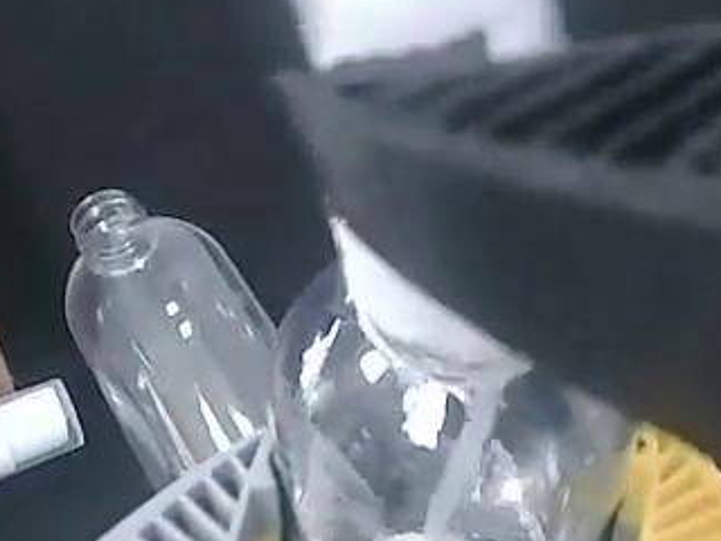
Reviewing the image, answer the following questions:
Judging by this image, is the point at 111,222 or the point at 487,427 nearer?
the point at 487,427

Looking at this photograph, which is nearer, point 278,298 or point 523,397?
point 523,397

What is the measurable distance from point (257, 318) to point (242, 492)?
13.9 centimetres

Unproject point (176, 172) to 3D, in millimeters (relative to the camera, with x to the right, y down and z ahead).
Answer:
(-58, -31, 328)

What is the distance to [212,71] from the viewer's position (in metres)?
0.359

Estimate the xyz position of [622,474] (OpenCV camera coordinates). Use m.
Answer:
(0.029, 0.023, 0.111)

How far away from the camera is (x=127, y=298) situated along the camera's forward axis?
237 millimetres

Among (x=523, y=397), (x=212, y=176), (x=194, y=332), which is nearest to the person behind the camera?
(x=523, y=397)

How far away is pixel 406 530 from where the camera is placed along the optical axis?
106mm

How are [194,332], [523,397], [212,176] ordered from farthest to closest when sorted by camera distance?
[212,176] > [194,332] > [523,397]

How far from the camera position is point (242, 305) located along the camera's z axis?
24.8 centimetres

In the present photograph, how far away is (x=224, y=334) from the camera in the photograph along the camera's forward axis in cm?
24.0

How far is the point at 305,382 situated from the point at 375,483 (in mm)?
13

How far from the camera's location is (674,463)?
0.115 m

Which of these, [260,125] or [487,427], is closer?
[487,427]

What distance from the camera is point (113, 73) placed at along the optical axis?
1.178ft

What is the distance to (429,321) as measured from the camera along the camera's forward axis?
8.9cm

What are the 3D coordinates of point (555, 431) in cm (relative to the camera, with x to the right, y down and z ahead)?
(1.9, 1.6, 10.0)

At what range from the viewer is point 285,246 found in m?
0.306

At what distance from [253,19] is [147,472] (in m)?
0.193

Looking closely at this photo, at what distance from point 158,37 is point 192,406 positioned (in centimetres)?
18.3

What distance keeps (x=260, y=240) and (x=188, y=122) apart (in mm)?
58
